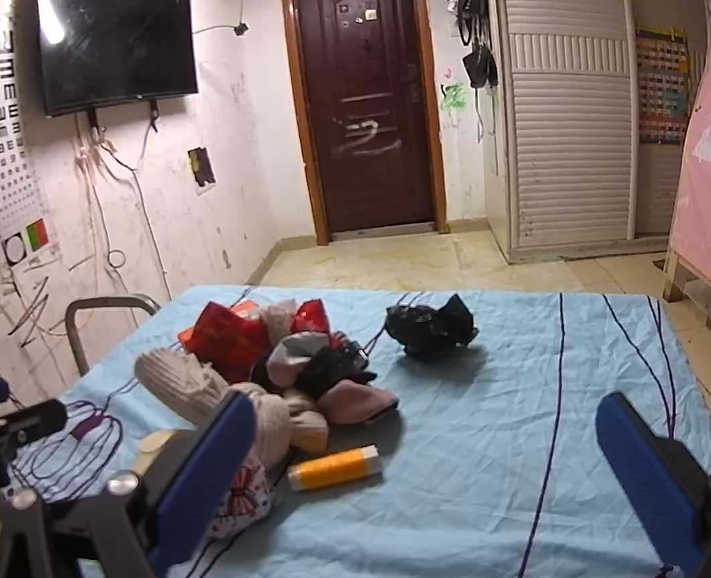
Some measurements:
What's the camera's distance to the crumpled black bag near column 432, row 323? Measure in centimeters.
31.9 centimeters.
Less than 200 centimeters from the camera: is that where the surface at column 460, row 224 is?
No.
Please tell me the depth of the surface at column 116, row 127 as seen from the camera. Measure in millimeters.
1233 millimeters.
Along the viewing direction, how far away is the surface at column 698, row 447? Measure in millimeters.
185 millimeters.
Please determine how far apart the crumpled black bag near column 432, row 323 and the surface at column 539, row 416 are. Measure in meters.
0.110 meters.
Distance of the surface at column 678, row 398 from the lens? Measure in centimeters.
22.4 centimeters.
